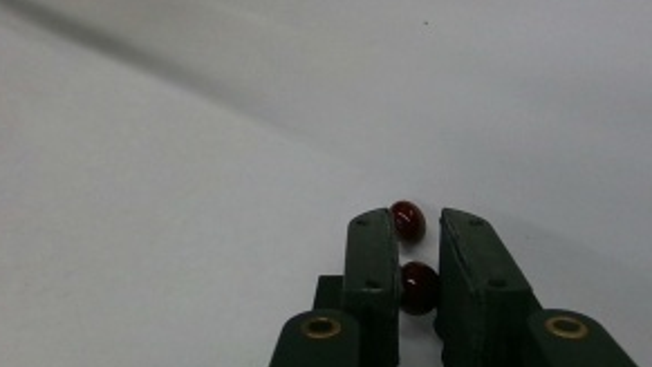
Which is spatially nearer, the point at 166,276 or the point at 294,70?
the point at 166,276

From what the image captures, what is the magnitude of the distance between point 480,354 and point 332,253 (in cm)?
6.2

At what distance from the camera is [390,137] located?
0.474 ft

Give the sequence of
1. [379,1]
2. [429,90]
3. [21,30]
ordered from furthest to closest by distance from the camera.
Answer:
[21,30]
[379,1]
[429,90]

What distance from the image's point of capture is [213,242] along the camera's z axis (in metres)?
0.14

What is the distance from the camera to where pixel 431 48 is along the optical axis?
0.16m

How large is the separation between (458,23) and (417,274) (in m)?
0.10

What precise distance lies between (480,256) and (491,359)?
0.02m

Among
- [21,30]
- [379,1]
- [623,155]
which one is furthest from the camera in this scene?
[21,30]

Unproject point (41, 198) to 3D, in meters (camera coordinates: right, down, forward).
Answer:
(-0.088, 0.005, 0.160)

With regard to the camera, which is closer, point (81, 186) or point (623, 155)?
point (623, 155)

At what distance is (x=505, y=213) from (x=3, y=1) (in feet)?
0.75

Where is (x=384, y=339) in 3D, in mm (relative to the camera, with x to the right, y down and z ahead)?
(9, 23, 72)

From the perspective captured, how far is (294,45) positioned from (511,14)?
0.07 metres

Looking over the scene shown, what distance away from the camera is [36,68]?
0.20 meters

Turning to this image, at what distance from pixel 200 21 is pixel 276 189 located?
8.6 centimetres

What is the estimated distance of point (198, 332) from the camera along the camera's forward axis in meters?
0.12

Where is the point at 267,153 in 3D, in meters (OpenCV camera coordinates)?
(-0.017, -0.009, 0.151)

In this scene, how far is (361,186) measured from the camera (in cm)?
13.7

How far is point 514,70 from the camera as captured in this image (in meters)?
0.15

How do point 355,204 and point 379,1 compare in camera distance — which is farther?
point 379,1

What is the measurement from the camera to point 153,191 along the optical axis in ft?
0.50

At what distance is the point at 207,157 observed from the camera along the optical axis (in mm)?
155
